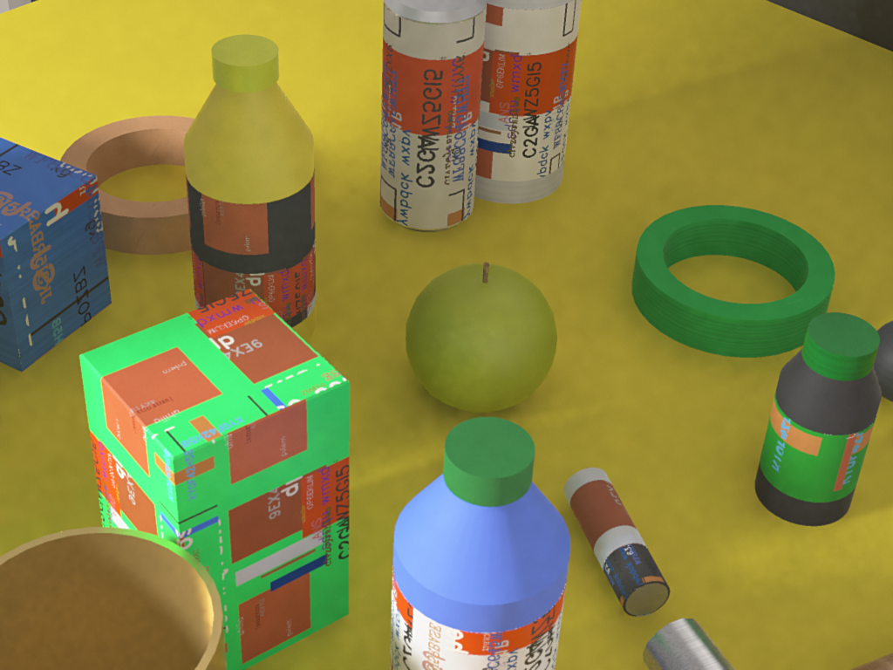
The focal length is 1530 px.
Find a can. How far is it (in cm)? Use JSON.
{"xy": [430, 111], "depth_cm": 79.8}
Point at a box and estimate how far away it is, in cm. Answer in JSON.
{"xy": [231, 463], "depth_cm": 53.6}
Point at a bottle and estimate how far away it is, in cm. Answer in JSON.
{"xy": [480, 560], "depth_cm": 50.7}
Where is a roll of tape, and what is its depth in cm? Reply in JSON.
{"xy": [725, 318], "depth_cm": 76.2}
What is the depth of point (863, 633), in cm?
63.5
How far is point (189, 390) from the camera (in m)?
0.544
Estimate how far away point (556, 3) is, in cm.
80.4
